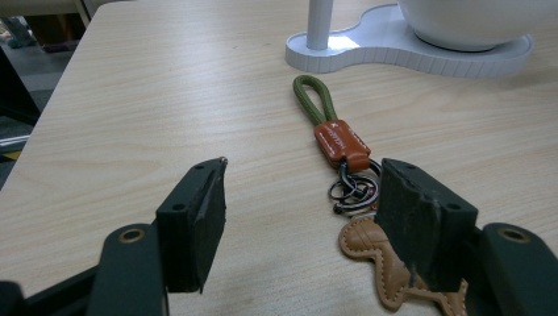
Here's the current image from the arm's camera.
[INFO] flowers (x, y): No flowers in view
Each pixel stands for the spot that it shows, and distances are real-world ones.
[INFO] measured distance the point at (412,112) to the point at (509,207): 8.9cm
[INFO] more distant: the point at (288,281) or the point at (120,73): The point at (120,73)
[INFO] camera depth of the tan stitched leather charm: 12.9cm
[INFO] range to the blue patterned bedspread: No blue patterned bedspread visible
